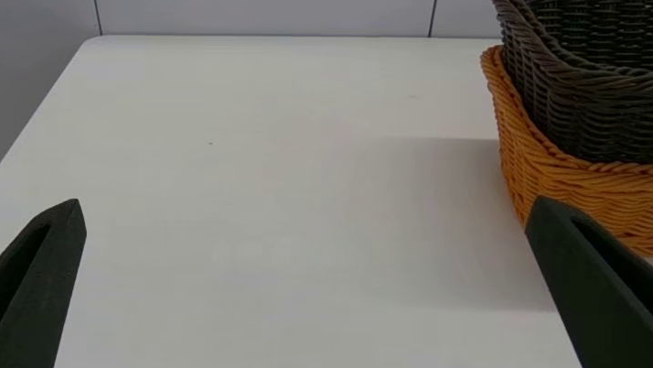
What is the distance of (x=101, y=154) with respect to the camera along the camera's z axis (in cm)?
50.1

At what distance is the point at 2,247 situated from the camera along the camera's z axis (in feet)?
1.295

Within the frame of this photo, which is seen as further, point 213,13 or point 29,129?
point 213,13

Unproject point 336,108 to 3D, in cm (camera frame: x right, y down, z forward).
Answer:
(0.7, -7.3, 59.8)

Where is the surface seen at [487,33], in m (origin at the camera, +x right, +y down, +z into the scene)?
(0.195, -0.183, 0.766)

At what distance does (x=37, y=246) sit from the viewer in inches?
3.86

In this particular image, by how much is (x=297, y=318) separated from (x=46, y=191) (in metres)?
0.237

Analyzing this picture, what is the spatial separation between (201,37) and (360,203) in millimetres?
362

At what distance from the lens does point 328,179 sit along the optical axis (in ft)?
1.622

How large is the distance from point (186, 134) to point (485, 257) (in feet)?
0.929

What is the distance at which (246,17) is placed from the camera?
2.385 feet

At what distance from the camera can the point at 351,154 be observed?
0.529 metres

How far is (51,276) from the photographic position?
0.310 ft

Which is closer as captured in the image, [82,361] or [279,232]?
[82,361]

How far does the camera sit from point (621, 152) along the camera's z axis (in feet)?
1.289

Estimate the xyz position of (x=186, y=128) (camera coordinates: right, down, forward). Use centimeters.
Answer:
(-13.1, -5.1, 54.5)

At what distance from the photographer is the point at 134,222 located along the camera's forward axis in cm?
43.1

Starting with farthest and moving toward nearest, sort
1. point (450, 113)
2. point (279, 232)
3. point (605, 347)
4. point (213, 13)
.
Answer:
point (213, 13)
point (450, 113)
point (279, 232)
point (605, 347)

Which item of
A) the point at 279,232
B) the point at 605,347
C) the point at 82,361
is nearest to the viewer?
the point at 605,347

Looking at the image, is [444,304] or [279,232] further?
[279,232]

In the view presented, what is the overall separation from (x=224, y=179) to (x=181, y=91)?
0.547ft

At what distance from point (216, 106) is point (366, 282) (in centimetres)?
27.1

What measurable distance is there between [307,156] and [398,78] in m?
0.191
